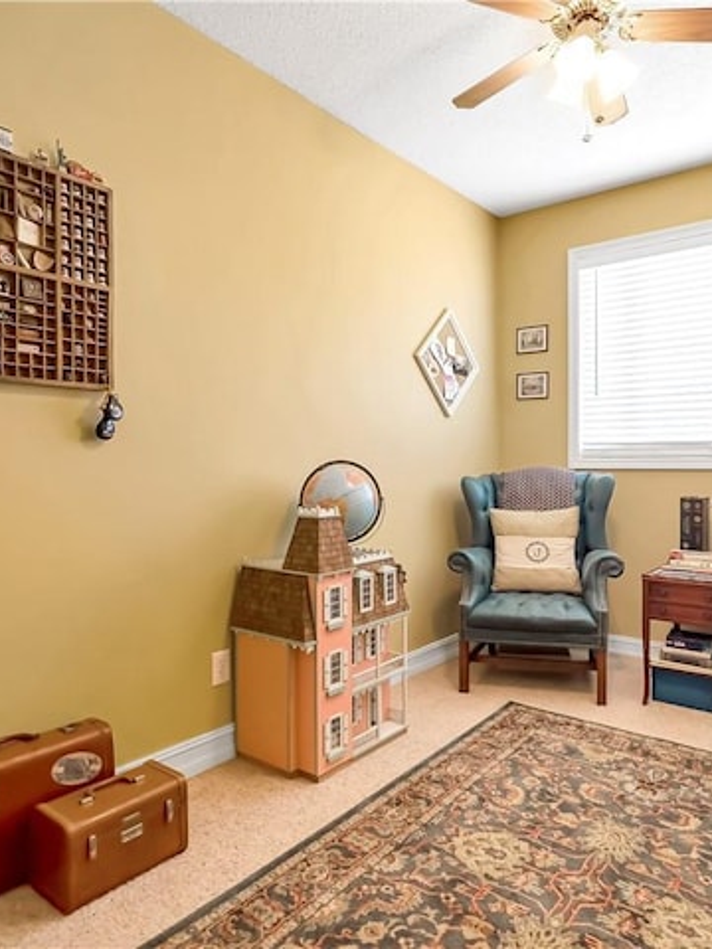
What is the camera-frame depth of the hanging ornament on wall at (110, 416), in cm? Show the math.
Edge pixels: (116, 395), (101, 441)
Actual size parallel to the image plane: about 16.0 cm
Apparent size = sqrt((116 - 101)^2 + (441 - 395)^2) = 48 px
Focal length: about 640 px
Depth = focal length * actual size / apparent size = 640 * 16.0 / 48 = 213.3 cm
